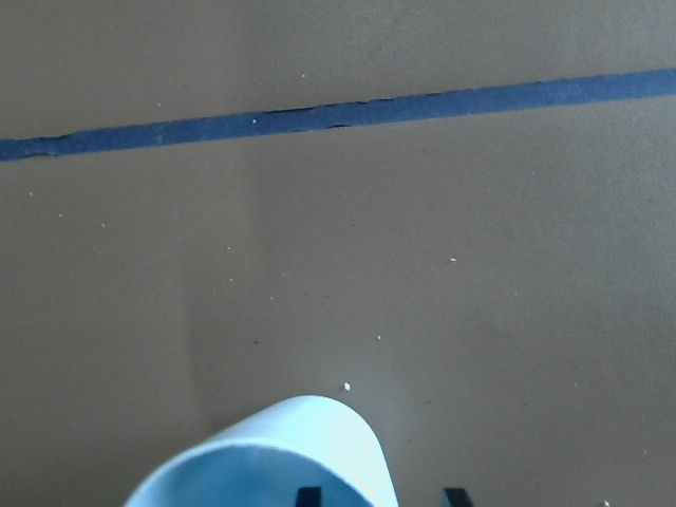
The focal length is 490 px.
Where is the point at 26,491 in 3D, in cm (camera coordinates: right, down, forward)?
(-13.5, 10.4, 21.0)

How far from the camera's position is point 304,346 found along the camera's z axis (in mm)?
199

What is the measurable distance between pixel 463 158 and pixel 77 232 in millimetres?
165

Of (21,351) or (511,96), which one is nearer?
(511,96)

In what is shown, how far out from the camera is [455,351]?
0.631ft

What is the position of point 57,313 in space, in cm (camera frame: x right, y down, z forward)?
(-12.2, 2.6, 21.1)

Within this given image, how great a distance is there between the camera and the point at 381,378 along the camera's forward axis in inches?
7.68

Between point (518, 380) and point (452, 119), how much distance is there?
0.346 ft

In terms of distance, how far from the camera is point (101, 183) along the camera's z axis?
0.210 meters

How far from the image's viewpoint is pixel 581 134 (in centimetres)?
18.9

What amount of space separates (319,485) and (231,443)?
8.1cm

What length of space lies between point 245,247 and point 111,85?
0.092 metres

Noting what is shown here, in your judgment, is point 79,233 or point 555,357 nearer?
point 555,357

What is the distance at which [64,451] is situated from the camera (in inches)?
8.22

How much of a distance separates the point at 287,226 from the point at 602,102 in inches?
5.20

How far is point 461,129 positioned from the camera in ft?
0.635

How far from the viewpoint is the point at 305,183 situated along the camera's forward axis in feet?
0.656

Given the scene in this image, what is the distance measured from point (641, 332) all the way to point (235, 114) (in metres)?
0.182

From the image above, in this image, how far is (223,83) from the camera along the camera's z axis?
20.5 cm

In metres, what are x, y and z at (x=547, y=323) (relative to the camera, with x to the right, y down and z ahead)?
(0.080, 0.028, 0.189)
